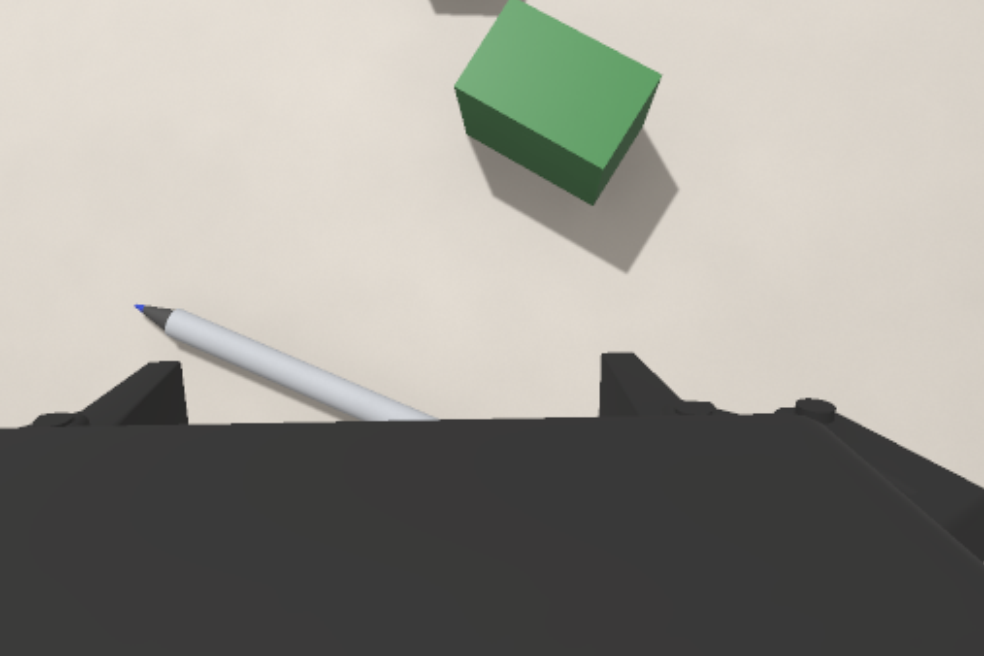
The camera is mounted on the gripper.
Would moving the gripper 4 centimetres in its pointing direction leave it still before the pen at pixel (280,367)? (Y/N)
Answer:
Y.
For a straight-on approach to the spot at pixel (346,61), what lateral and vertical repositioning does the gripper need first?
Answer:
2.0 centimetres to the left / 6.1 centimetres up.
Work out how much the end effector should move sideways and vertically to point at the block at pixel (554,99).
Answer:
3.4 centimetres to the right / 5.0 centimetres up.
Quick one: depth of the block at pixel (554,99)?
Answer:
17.5 centimetres.
If you want to line up with the pen at pixel (280,367), is it a left or a right move?
Answer:
Left.
